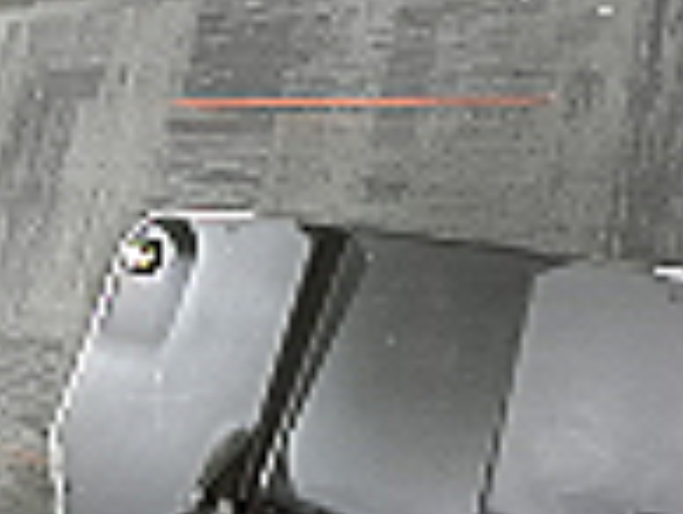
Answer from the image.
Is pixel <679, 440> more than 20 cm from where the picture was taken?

yep

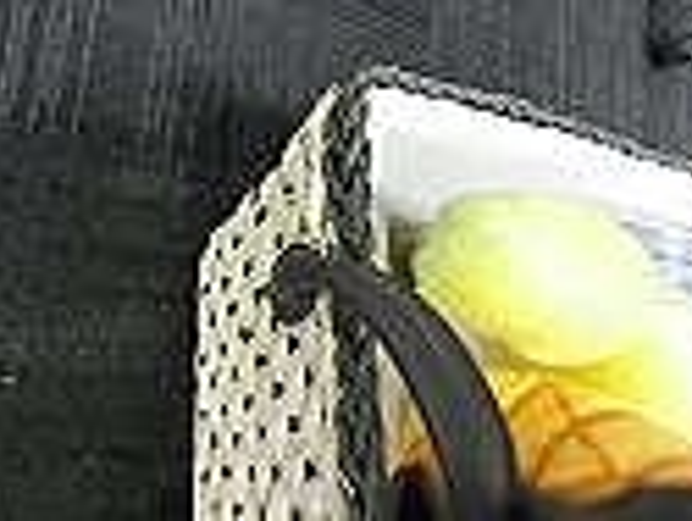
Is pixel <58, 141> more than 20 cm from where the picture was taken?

yep

